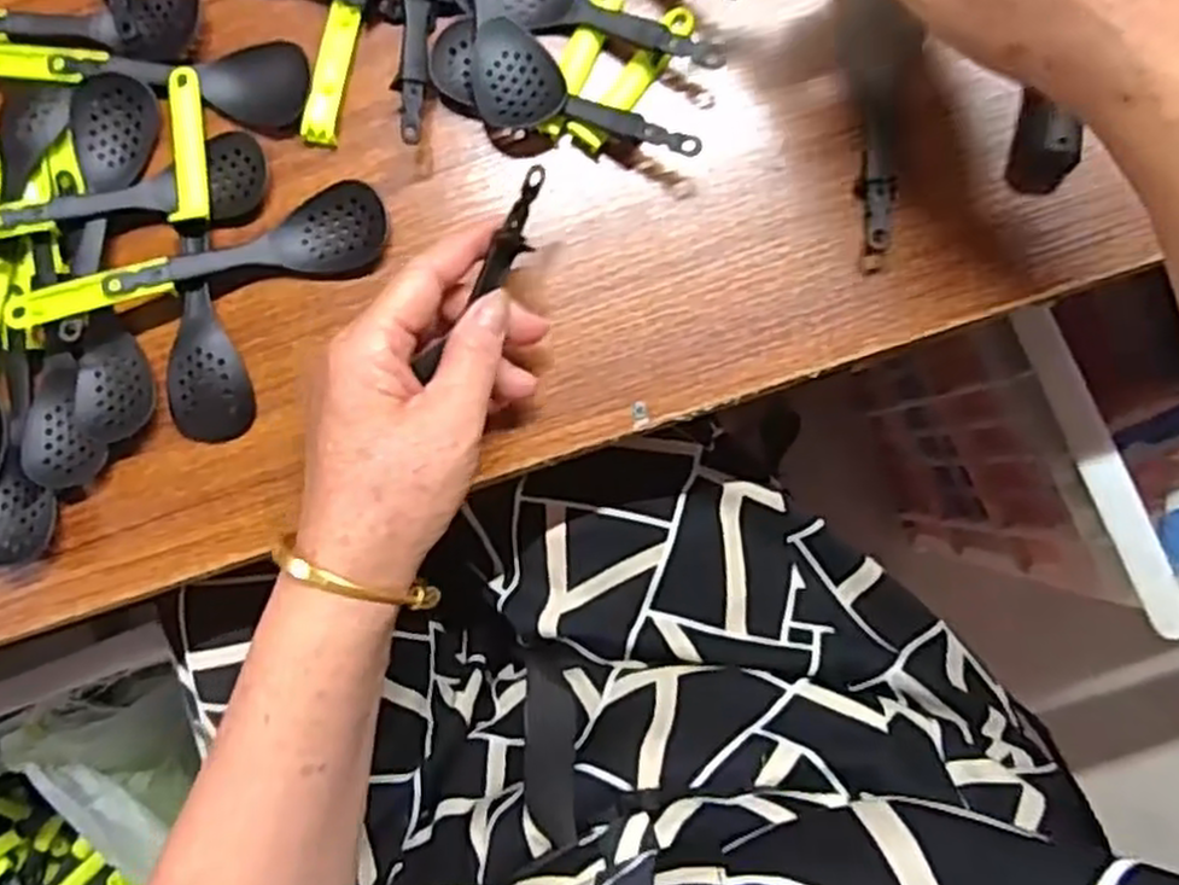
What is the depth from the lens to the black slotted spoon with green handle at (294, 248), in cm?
41.7
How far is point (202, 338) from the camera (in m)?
0.416
